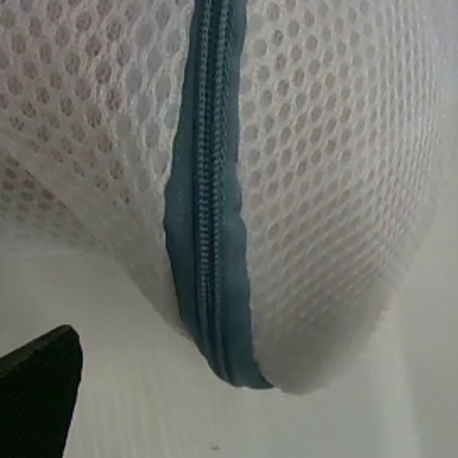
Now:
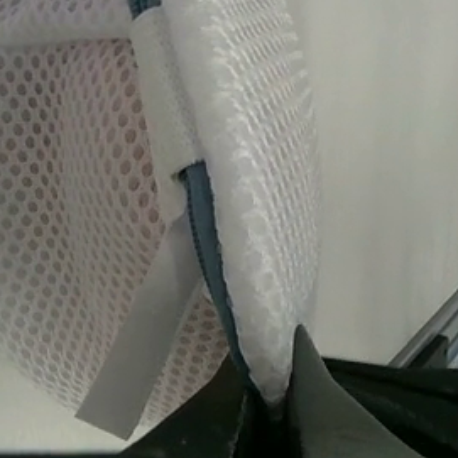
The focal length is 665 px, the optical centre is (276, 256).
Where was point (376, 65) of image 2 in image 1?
[451, 241]
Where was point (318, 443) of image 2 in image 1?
on the gripper
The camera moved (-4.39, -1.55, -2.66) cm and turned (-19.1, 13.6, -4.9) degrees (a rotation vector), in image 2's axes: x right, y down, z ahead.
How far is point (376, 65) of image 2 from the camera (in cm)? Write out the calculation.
In image 1: (451, 241)
Lens distortion: small
Without the rotation = (451, 241) rotated by (19.1, -13.6, 4.9) degrees = (304, 22)
Parallax in x = 304 - 376 = -72 px
Pixels from centre = 304 - 276 = 28 px
Depth = (focal length * move right - pixels from centre * move ahead) / parallax = (665 * (-4.39) - 28 * (-2.66)) / (-72) = (-2919.35 - (-74.48)) / (-72) = -2844.87 / (-72) = 39.5 cm
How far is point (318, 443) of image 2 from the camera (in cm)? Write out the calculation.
In image 1: it moves with the camera, so can't triangulate
Estimated depth ~ 8.3 cm
